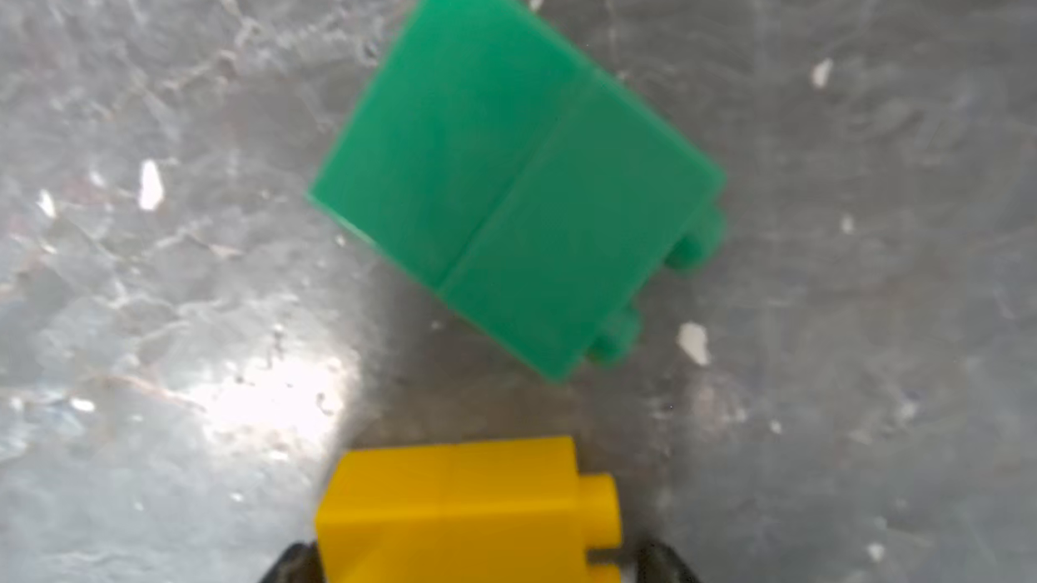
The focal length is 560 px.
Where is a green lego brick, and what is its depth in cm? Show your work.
Location: (506, 171)
Opposite edges: (378, 70), (647, 278)
Size in the image = √((647 - 378)² + (278 - 70)²) = 340 px
Real size ≈ 3.8 cm
Distance from the camera = focal length · real size / size in the image = 560 · 3.8 / 340 = 6.3 cm
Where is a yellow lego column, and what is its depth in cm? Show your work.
Location: (461, 531)
Opposite edges: (326, 573), (587, 560)
Size in the image = √((587 - 326)² + (573 - 560)²) = 261 px
Real size ≈ 3.9 cm
Distance from the camera = focal length · real size / size in the image = 560 · 3.9 / 261 = 8.4 cm
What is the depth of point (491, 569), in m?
0.082
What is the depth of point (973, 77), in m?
0.071
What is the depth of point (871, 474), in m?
0.088
